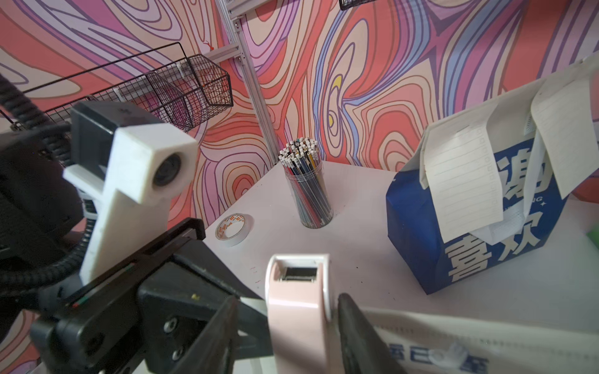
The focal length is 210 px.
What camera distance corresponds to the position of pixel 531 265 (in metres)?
0.328

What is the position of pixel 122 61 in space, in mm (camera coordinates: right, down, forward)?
(-376, -264, 471)

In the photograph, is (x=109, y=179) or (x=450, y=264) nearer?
(x=109, y=179)

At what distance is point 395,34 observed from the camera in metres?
0.431

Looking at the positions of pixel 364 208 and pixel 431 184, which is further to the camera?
pixel 364 208

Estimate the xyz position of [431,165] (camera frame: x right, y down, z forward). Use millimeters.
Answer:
(157, -22, 231)

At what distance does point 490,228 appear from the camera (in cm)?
27.4

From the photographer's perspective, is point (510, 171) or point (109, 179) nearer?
point (109, 179)

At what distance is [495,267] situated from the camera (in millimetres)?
339

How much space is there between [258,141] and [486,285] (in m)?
0.705

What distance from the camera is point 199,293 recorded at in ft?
0.385

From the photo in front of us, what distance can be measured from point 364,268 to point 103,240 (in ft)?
1.298

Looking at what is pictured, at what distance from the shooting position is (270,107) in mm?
753

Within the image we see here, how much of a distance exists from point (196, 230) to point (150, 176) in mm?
91

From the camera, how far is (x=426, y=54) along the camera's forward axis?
41.8 centimetres

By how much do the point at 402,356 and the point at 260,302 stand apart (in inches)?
2.88

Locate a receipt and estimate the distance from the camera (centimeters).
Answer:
(465, 181), 23.4 centimeters

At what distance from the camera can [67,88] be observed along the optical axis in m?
0.417
